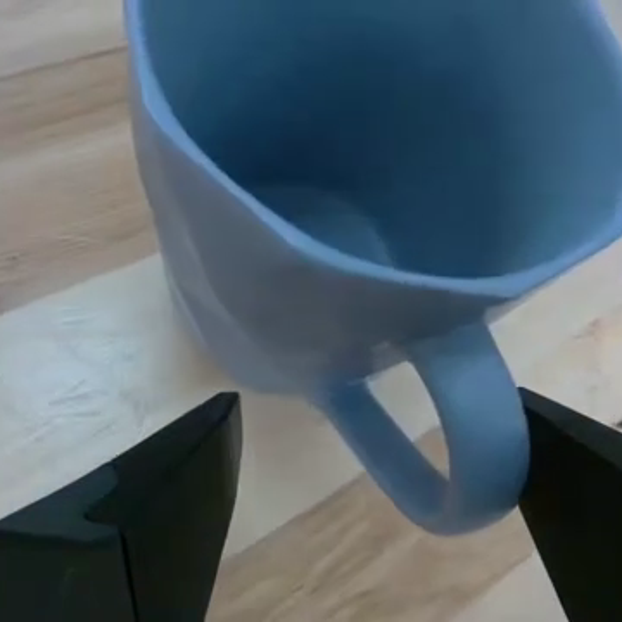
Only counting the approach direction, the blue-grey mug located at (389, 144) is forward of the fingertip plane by 5.7 centimetres.
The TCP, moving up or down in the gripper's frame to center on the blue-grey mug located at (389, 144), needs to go 4.8 centimetres up.
